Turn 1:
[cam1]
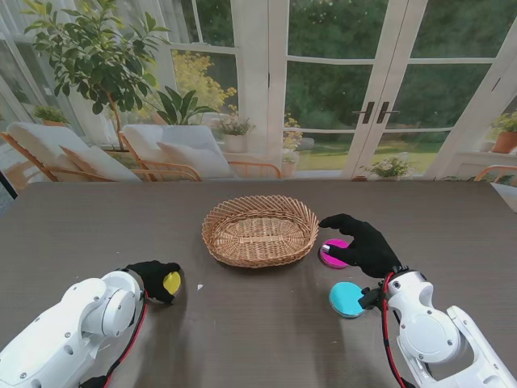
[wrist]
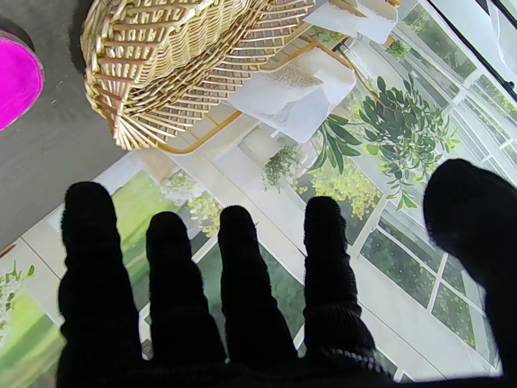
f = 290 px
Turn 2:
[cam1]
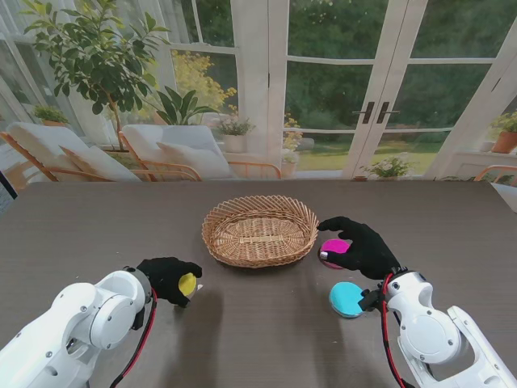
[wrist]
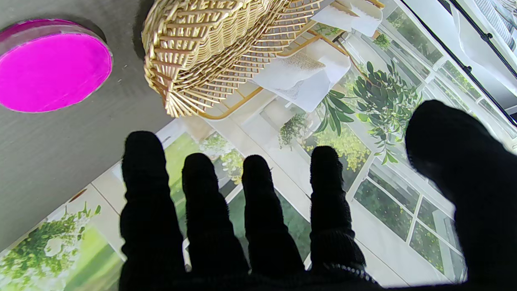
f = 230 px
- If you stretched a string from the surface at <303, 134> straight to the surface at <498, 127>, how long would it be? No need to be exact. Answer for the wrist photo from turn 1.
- They're about 0.86 m apart.
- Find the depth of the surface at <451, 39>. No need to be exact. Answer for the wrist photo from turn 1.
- The surface at <451, 39> sits about 1.16 m away.
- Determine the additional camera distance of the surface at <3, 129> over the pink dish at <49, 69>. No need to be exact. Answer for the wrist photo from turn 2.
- The surface at <3, 129> is 0.03 m farther back.
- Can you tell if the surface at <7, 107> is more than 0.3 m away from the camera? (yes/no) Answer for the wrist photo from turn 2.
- no
